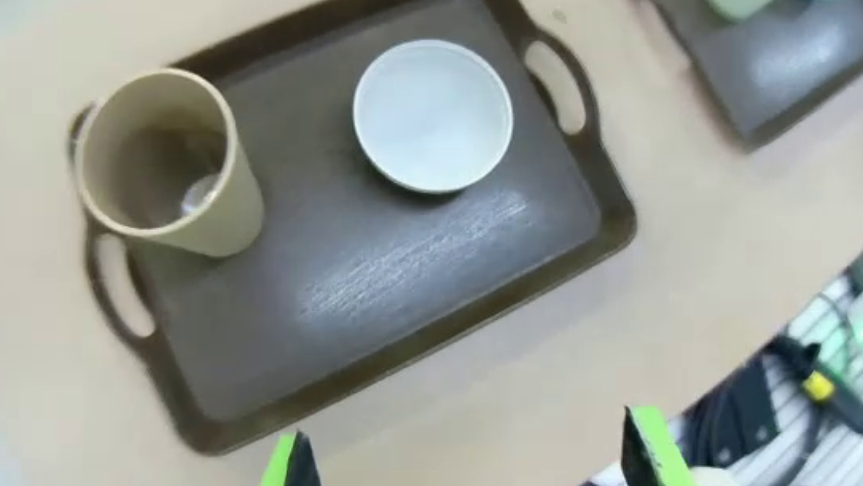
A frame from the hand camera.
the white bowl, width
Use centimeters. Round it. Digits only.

12

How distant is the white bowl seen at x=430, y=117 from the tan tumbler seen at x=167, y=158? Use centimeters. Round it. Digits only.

20

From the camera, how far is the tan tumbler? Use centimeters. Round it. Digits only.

37

